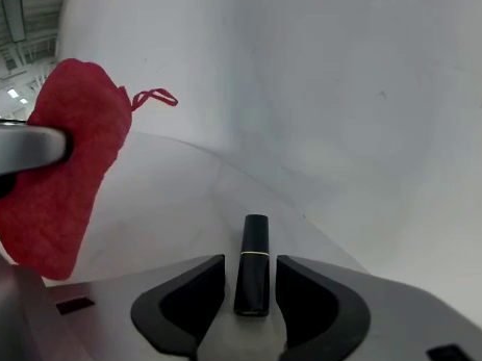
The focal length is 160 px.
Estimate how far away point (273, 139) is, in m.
0.258
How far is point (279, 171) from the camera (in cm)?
28.1
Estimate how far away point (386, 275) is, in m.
0.267
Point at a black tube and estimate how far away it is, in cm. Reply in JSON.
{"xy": [253, 267], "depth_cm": 9.8}
